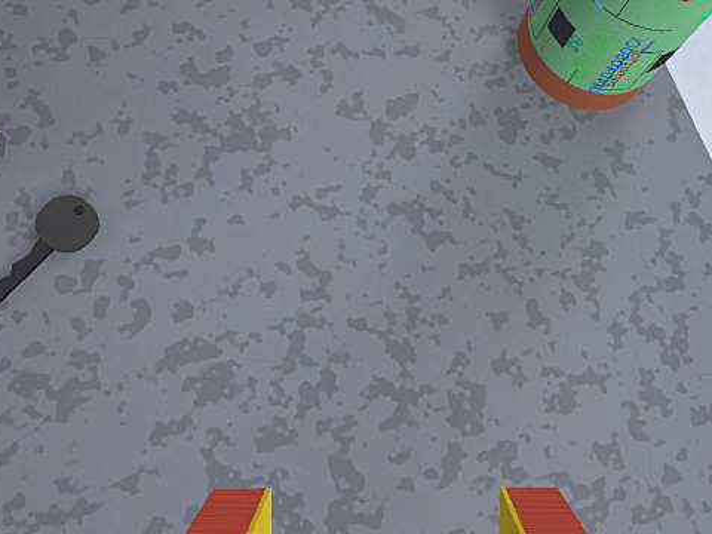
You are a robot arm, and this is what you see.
From the camera, how far is the key? Tell me briefly.

From the lens, the key is about 27.5 centimetres away.

To have my jaws aim straight at pixel <33, 218>, which way in my camera view: up or down? Use a full sentence.

In the camera picture, the jaws need to travel toward pixel <33, 218> by going up.

the move, not forward, that aims the claw at the key? Use a full sentence.

Aiming the tool tip at the key without moving forward requires 12.6 centimetres left and 5.7 centimetres up.

Please find the distance between pixel <12, 327> and the gripper's fingertips. Use a full sentence.

From the end effector fingertips to pixel <12, 327> it is 18.0 centimetres.

From the camera's perspective on the wrist, up or down to point at pixel <356, 189>? Use a full sentence.

To face pixel <356, 189> head-on, the arm should shift in its camera frame up.

